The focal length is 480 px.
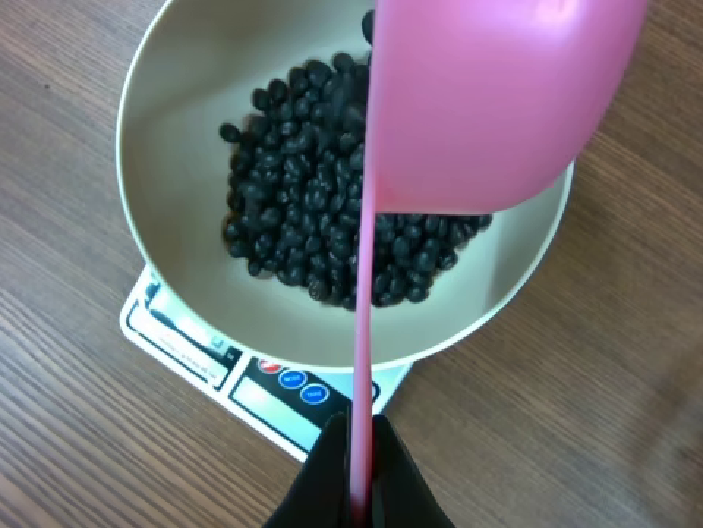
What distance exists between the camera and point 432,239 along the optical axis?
217 millimetres

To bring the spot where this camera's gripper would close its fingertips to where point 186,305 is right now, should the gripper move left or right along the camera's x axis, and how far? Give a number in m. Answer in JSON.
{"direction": "left", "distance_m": 0.062}

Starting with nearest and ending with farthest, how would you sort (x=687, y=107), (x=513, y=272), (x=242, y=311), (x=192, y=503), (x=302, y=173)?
1. (x=513, y=272)
2. (x=242, y=311)
3. (x=302, y=173)
4. (x=687, y=107)
5. (x=192, y=503)

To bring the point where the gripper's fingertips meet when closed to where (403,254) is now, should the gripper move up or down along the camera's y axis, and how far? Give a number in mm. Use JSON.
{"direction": "up", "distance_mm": 39}

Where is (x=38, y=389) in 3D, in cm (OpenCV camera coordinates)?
(-19.4, 7.8, 29.6)

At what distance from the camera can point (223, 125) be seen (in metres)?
0.226

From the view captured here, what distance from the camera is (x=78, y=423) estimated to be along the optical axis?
0.961 ft

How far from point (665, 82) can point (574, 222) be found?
3.58 inches

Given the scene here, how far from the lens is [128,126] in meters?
0.181

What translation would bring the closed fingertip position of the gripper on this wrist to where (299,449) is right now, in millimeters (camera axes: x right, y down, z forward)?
(-30, 66, 165)

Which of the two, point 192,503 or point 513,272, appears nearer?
point 513,272

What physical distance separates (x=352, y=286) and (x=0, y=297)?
234 mm

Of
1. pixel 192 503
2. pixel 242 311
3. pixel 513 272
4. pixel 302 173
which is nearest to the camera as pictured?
pixel 513 272

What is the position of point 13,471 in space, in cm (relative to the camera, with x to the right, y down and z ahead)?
(-21.0, 12.9, 29.8)

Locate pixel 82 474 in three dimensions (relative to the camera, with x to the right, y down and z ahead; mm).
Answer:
(-165, 129, 293)

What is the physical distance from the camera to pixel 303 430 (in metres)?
0.258

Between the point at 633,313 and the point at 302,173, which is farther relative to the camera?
the point at 633,313

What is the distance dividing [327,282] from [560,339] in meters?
0.137

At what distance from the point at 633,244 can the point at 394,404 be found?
0.523 feet

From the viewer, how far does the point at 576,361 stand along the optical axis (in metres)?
0.260

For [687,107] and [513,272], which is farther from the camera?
[687,107]

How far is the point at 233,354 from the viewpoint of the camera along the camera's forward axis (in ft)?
0.859

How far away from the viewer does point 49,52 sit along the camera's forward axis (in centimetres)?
29.7

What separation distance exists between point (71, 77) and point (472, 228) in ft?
0.858

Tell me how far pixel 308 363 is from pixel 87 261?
7.56 inches

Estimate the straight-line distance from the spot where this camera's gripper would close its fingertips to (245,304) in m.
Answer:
0.118

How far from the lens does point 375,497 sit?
6.3 centimetres
